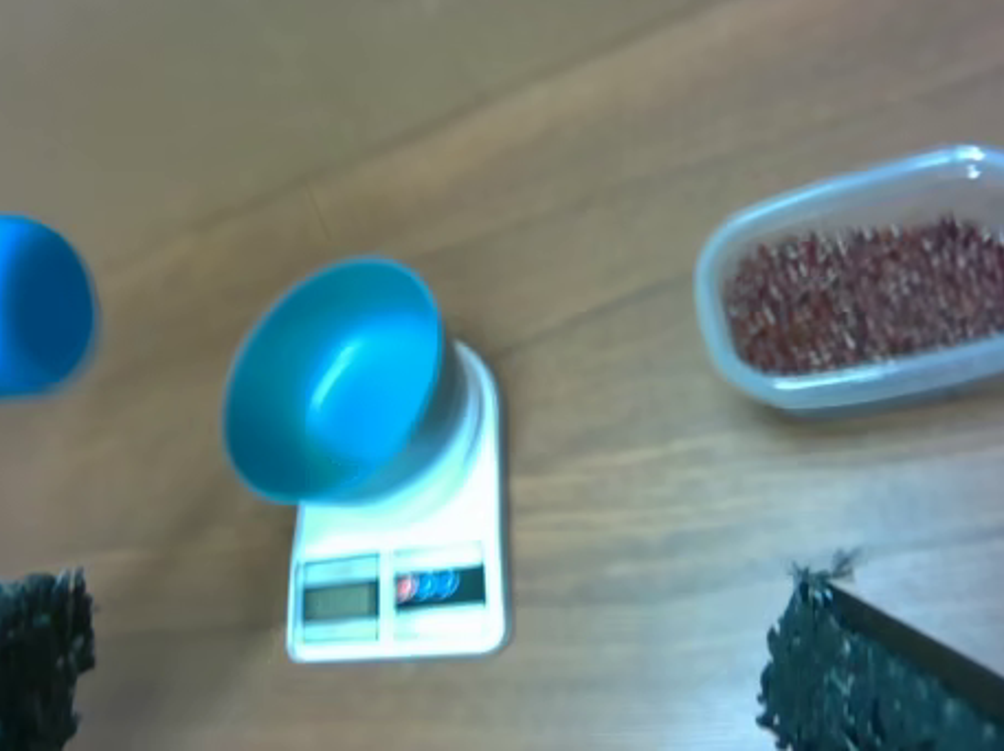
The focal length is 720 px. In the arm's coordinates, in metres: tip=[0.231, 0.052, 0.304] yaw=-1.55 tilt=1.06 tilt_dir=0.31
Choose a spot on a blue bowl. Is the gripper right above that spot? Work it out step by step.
Blue bowl: at (341, 387)
Where the gripper would land: (756, 745)
Error right in the image ≈ -0.230 m
Error up in the image ≈ 0.235 m
Image right, in the arm's axes = (cos(yaw), sin(yaw)) = (cos(-1.55), sin(-1.55)) = (0.021, -1.000)
Image up, in the arm's axes = (-sin(yaw), cos(yaw)) = (1.000, 0.021)
Move = error right × image right + error up × image up = -0.230 × (0.021, -1.000) + 0.235 × (1.000, 0.021) = (0.230, 0.235) m
Target = tip + move = (0.231, 0.052) + (0.230, 0.235) = (0.461, 0.287) m
Distance to move = √(0.230² + 0.235²) = 0.329 m
Lined up (within 0.02 m)? 0.329 ≥ 0.02, so no
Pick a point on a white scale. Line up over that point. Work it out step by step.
White scale: at (398, 556)
Where the gripper would land: (756, 745)
Error right in the image ≈ -0.189 m
Error up in the image ≈ 0.111 m
Image right, in the arm's axes = (cos(yaw), sin(yaw)) = (cos(-1.55), sin(-1.55)) = (0.021, -1.000)
Image up, in the arm's axes = (-sin(yaw), cos(yaw)) = (1.000, 0.021)
Move = error right × image right + error up × image up = -0.189 × (0.021, -1.000) + 0.111 × (1.000, 0.021) = (0.107, 0.191) m
Target = tip + move = (0.231, 0.052) + (0.107, 0.191) = (0.338, 0.243) m
Distance to move = √(0.107² + 0.191²) = 0.219 m
Already lined up (within 0.02 m)? 0.219 ≥ 0.02, so no
